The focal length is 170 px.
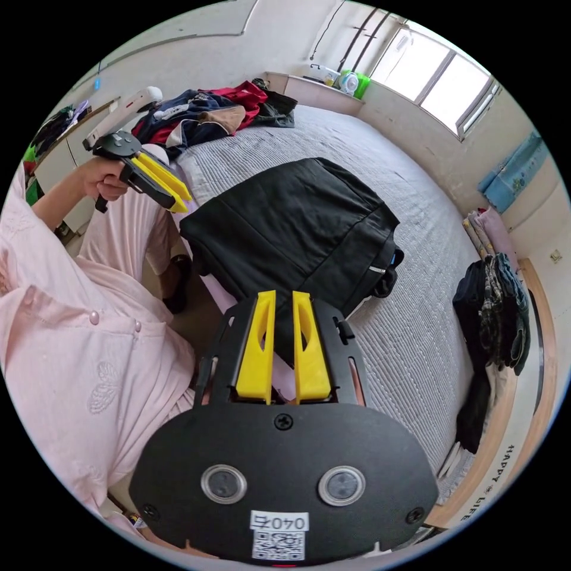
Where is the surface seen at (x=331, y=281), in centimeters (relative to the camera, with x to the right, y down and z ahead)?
(7.8, -1.9, 27.4)

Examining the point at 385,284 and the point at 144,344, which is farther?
the point at 385,284

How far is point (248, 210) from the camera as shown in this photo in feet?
0.923

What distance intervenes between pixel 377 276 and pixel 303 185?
245 mm

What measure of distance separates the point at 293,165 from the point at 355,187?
7.01 inches

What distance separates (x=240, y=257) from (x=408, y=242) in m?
0.502

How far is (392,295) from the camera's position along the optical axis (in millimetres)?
326

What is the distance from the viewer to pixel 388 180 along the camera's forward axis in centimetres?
58.2

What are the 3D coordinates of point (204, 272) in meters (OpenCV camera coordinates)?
(-0.135, -0.034, 0.260)

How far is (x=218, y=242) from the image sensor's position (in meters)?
0.254

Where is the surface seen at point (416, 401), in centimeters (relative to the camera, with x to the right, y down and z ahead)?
(29.3, 24.4, 25.6)

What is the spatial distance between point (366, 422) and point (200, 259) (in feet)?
0.941

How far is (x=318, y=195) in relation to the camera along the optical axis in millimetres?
324

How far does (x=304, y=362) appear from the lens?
0.070 m

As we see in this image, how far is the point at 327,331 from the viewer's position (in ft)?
0.277

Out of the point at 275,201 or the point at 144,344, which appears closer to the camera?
the point at 144,344

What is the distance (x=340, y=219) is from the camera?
31.9 cm

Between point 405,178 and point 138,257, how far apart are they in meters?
1.276

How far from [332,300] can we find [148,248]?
0.520 m

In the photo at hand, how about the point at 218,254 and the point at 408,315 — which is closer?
the point at 218,254

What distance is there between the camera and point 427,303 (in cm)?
36.3
